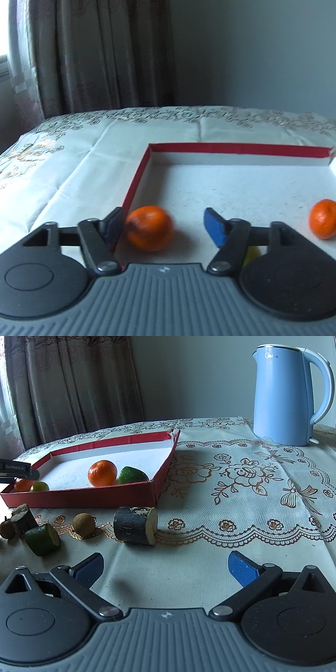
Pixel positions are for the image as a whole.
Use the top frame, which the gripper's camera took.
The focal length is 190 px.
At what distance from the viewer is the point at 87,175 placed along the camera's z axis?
0.28 metres

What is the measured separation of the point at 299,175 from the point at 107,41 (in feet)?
2.64

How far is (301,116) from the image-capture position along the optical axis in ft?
1.50

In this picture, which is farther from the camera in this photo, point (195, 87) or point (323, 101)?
point (195, 87)

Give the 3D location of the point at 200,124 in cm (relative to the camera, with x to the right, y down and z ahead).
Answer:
(6.9, -9.3, 40.3)

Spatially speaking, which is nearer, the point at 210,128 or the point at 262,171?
the point at 262,171

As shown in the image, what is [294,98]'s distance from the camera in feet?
2.75

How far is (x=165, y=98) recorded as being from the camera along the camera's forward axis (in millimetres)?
1209

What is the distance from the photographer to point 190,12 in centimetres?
85.5

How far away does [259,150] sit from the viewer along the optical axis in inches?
10.27

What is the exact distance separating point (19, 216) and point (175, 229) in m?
0.21

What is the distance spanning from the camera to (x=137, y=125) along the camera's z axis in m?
0.41

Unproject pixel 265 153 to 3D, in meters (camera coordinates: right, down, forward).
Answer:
(0.145, -0.021, 0.261)

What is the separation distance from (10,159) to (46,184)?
0.655 feet

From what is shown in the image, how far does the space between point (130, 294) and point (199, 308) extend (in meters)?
0.02

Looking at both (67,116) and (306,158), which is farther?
(67,116)

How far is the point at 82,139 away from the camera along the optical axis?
0.38 meters

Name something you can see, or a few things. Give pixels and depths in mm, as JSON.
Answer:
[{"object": "red-rimmed tray", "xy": [234, 149], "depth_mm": 265}, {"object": "orange", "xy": [150, 228], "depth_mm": 157}]
